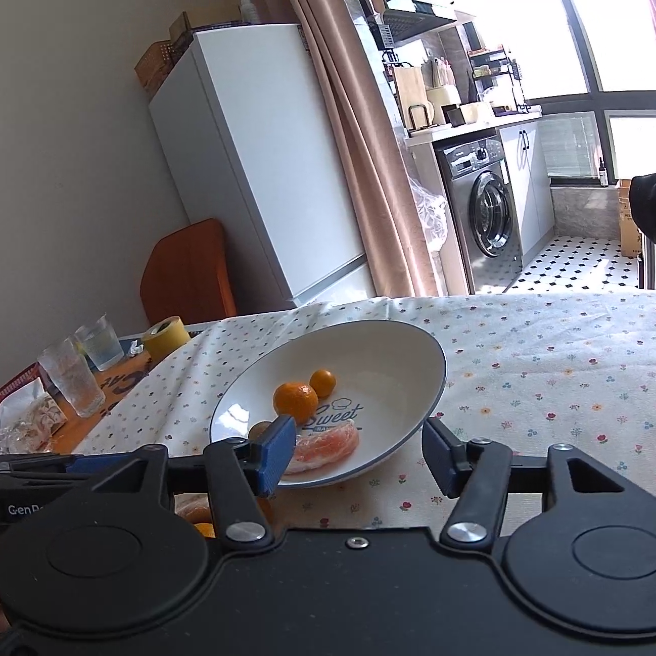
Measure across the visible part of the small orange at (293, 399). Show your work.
Actual size ≈ 3.9 cm
Endpoints: (276, 389), (314, 412)
Apparent size = √((314 - 276)² + (412 - 389)²) = 44 px
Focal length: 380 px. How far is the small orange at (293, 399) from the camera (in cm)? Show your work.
Depth = focal length × actual size / apparent size = 380 × 3.9 / 44 = 33.7 cm
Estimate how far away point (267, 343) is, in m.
0.509
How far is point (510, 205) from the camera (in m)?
1.849
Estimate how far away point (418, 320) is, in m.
0.439
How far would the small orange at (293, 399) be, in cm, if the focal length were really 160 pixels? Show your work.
Depth = focal length × actual size / apparent size = 160 × 3.9 / 44 = 14.2 cm
